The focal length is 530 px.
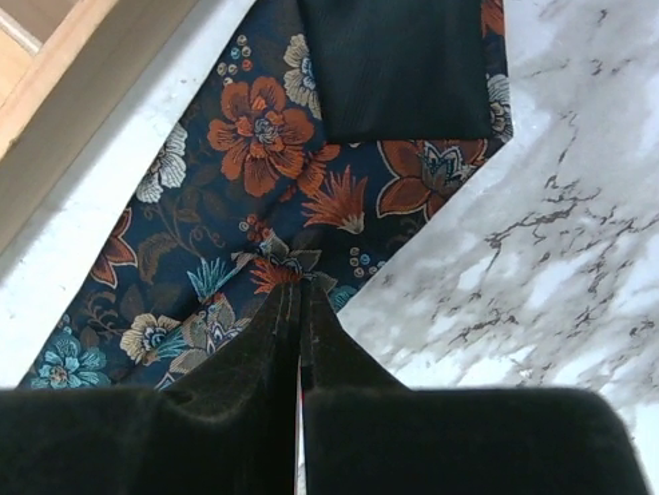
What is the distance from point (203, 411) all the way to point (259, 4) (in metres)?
0.109

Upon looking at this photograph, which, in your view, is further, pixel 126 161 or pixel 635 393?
pixel 635 393

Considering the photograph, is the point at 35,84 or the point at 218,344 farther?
the point at 218,344

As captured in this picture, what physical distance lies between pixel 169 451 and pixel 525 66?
14.6 cm

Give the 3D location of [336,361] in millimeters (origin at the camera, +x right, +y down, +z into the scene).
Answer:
(1, 19, 90)

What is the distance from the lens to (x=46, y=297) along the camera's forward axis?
0.571 ft

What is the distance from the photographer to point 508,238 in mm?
165

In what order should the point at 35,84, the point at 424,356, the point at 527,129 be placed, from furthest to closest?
the point at 424,356 → the point at 527,129 → the point at 35,84

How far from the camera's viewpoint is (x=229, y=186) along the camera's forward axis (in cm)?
15.3

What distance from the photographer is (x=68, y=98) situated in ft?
0.383

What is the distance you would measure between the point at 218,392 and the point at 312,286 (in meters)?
0.069

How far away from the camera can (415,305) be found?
0.173 meters

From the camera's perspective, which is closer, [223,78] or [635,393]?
[223,78]

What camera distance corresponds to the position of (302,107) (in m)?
0.143

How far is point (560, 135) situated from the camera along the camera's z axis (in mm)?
155

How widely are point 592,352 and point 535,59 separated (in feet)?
0.323

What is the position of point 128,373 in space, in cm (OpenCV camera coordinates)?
(-6.8, 4.3, 17.8)

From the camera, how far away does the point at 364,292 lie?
171 millimetres

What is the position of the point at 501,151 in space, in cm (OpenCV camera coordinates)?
(5.2, -2.9, 15.7)

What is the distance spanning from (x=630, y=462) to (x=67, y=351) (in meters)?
0.181

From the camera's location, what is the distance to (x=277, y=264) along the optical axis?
0.516 ft

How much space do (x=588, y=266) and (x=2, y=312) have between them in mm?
195

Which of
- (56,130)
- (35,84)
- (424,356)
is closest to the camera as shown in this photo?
(35,84)
